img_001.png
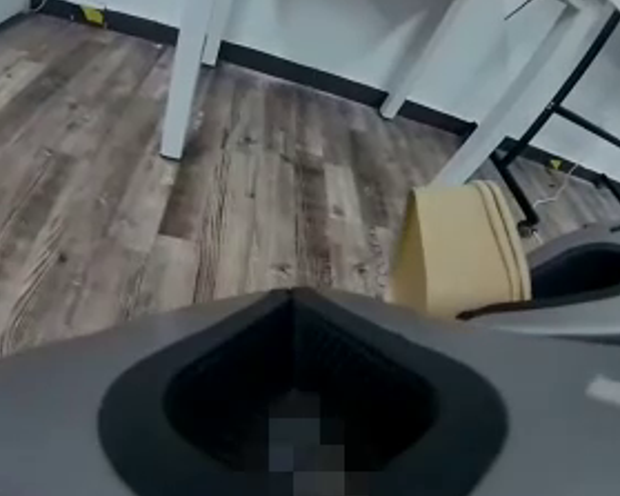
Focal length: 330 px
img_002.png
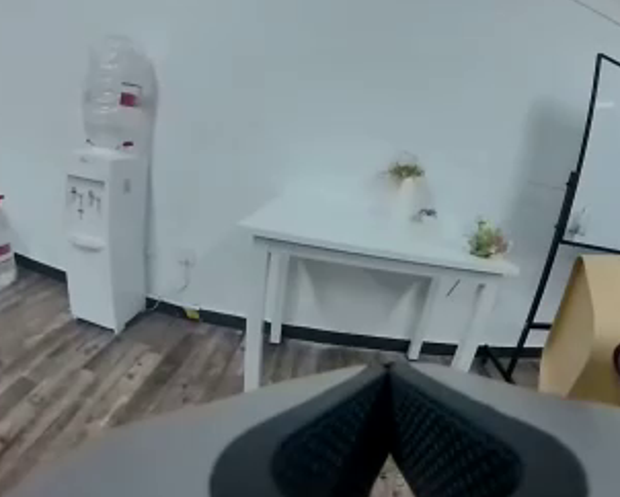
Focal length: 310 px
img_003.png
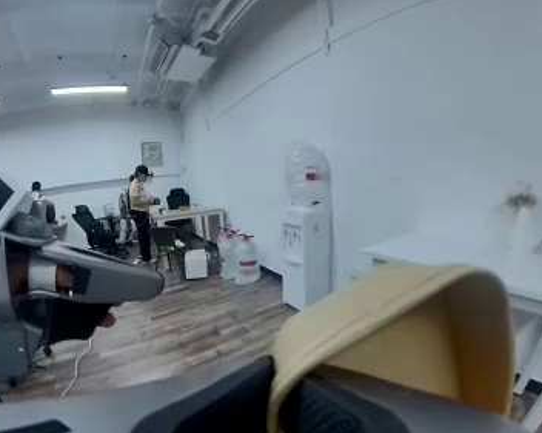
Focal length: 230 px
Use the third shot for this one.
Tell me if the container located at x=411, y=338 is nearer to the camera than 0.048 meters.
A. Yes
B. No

B

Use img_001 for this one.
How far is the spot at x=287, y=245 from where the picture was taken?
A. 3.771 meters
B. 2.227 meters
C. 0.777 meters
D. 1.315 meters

C

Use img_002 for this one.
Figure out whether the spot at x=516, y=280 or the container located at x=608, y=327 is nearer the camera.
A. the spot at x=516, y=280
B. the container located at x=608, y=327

B

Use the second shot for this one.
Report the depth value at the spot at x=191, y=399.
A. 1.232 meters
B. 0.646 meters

A

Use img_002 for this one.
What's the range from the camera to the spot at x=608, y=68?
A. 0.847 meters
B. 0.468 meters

A

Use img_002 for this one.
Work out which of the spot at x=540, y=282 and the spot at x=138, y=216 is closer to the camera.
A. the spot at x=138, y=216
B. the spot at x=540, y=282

B

